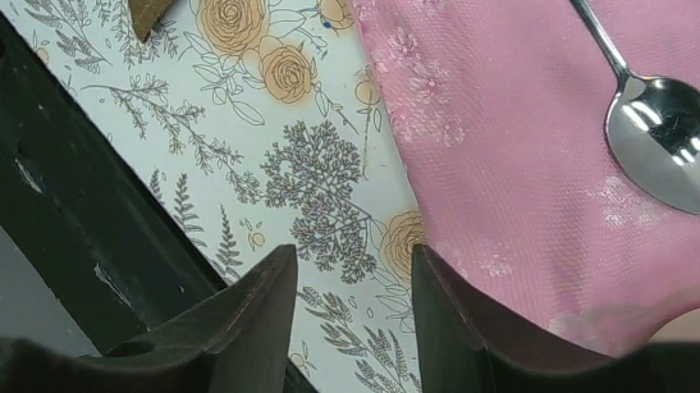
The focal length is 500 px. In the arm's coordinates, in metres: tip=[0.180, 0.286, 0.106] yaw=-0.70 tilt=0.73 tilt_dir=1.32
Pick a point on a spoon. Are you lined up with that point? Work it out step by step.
Spoon: pixel (664, 141)
Where the gripper would land if lowered vertically: (415, 202)
Gap right in the picture ≈ 0.089 m
Gap up in the picture ≈ 0.029 m
Picture right, in the arm's axes = (cos(yaw), sin(yaw)) = (cos(-0.70), sin(-0.70)) = (0.765, -0.644)
Picture up, in the arm's axes = (-sin(yaw), cos(yaw)) = (0.644, 0.765)
Move = gap right × picture right + gap up × picture up = 0.089 × (0.765, -0.644) + 0.029 × (0.644, 0.765) = (0.087, -0.035) m
Goal = tip + move = (0.180, 0.286) + (0.087, -0.035) = (0.267, 0.251) m
Length of the move = √(0.087² + (-0.035)²) = 0.094 m
Lined up (within 0.02 m)? 0.094 ≥ 0.02, so no
